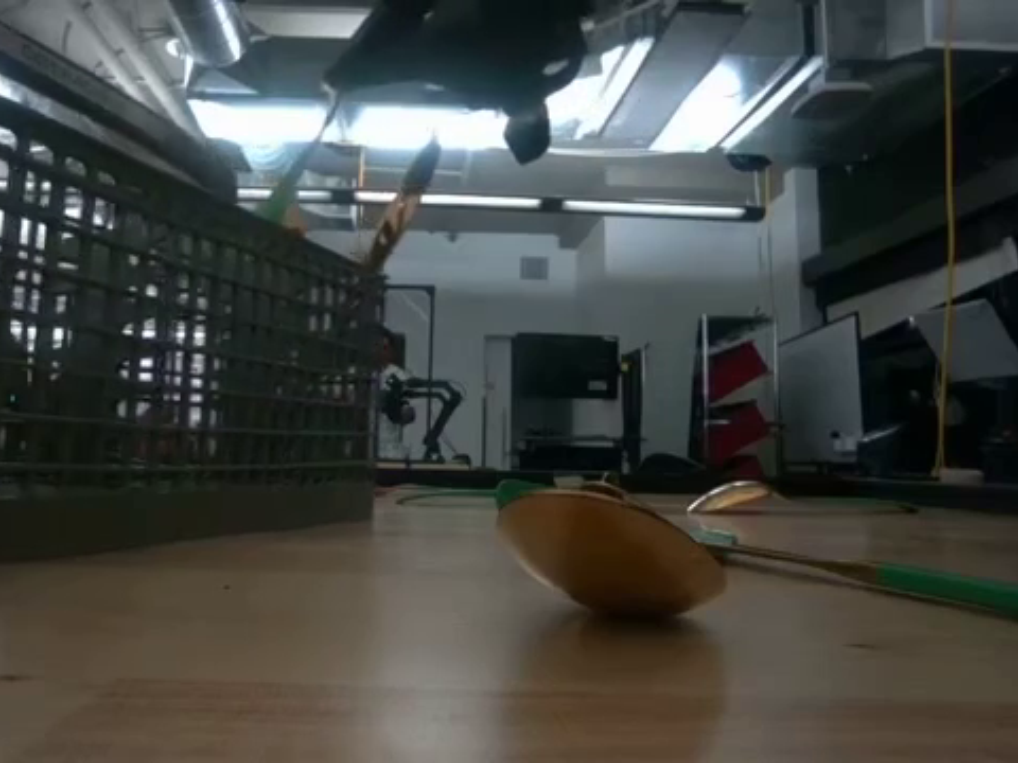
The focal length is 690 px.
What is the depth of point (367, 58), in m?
0.378
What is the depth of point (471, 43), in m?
0.297
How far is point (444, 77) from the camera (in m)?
0.366
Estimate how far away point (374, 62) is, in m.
0.386
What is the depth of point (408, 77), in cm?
38.2
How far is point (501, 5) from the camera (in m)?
0.294
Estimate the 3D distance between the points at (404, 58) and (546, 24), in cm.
8.4
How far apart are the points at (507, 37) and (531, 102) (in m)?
0.031
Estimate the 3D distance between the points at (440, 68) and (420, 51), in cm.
1.7
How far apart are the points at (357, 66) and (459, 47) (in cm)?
10.2
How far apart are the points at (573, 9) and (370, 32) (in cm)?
10.6
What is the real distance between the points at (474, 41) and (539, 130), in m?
0.101
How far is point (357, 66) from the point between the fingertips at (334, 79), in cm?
2.2
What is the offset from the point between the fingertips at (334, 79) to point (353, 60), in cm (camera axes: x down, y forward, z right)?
-0.2, -1.9, 1.3
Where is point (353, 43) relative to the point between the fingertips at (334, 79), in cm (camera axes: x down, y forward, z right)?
-1.1, -2.0, 1.3
